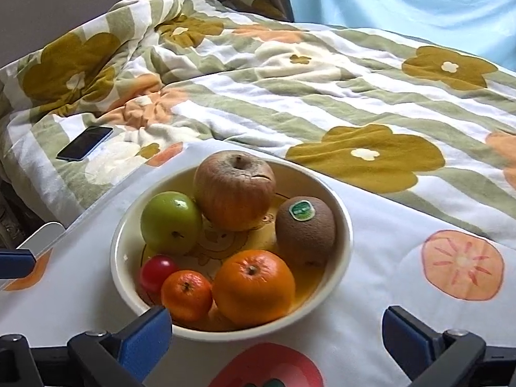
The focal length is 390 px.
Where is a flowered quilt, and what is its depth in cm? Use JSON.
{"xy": [490, 149], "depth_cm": 73.1}
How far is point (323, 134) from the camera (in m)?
0.817
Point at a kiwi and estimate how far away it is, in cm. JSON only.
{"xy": [304, 225], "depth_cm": 30.4}
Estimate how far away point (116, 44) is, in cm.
93.2
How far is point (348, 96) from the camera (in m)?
0.940
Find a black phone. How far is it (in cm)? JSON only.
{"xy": [90, 137], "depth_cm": 85.6}
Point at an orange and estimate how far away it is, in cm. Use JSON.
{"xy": [255, 283], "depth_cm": 25.9}
